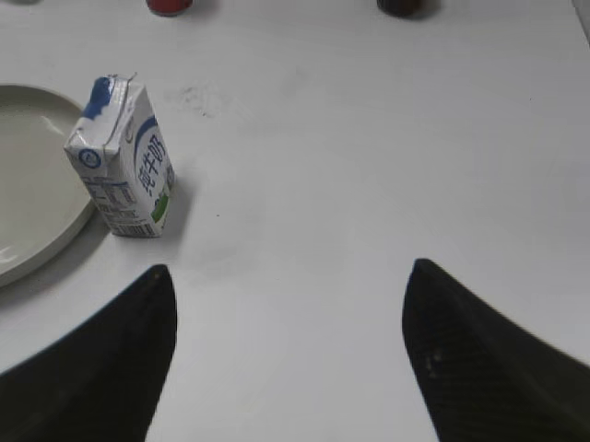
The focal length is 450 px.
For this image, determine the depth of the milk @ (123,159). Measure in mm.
258
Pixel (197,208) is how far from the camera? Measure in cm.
36.3
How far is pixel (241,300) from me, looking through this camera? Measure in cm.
31.3
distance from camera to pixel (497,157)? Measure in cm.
40.7
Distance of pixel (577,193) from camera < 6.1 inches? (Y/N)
N
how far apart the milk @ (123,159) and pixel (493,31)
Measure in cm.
44.5
